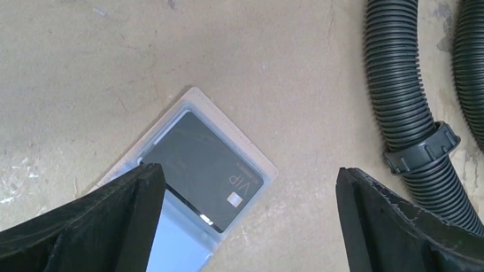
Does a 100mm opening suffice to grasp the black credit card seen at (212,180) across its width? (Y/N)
Y.

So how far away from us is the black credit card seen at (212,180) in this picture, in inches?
11.8in.

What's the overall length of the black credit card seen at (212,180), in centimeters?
8.6cm.

